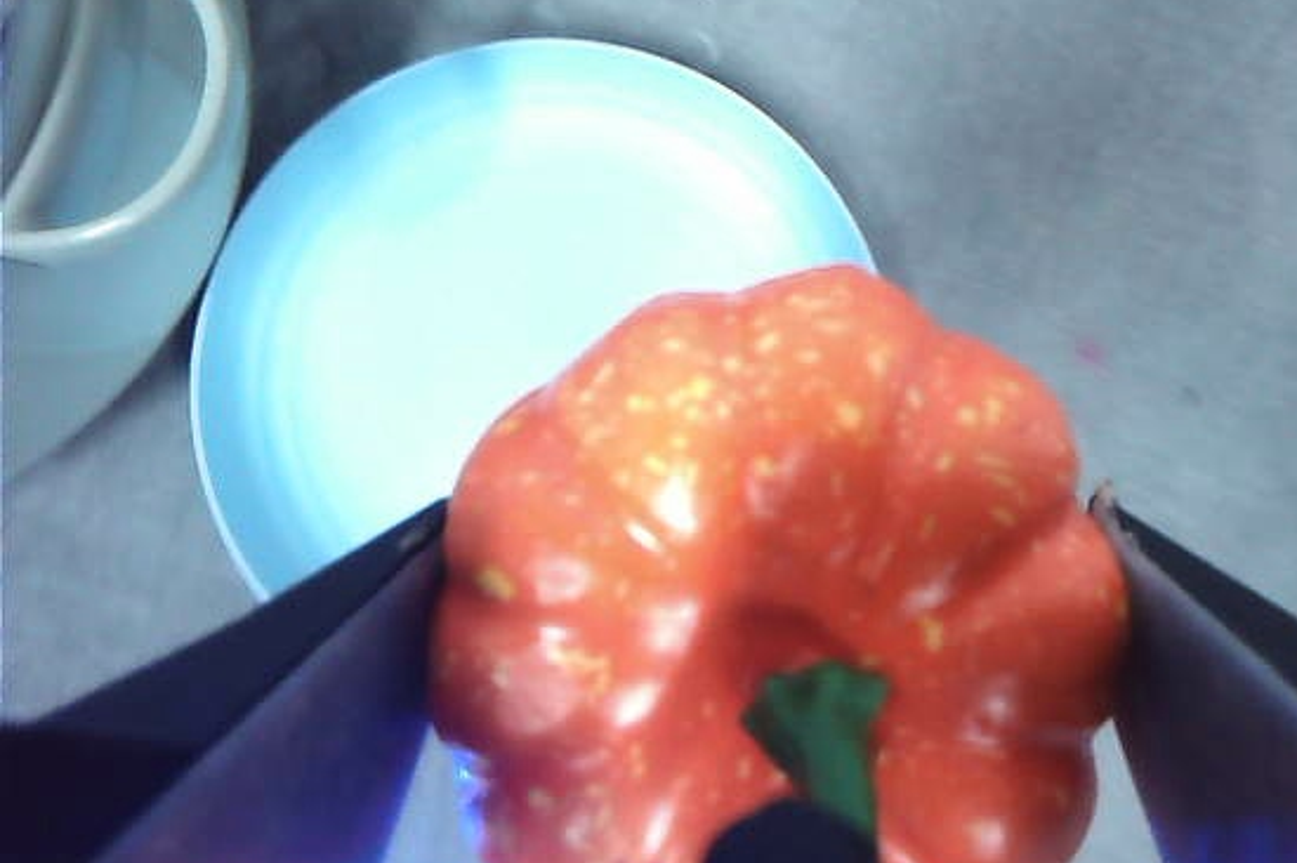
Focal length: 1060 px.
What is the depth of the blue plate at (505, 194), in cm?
30.4
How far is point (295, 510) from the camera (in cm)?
31.5
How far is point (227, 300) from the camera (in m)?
0.30
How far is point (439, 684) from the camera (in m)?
0.11
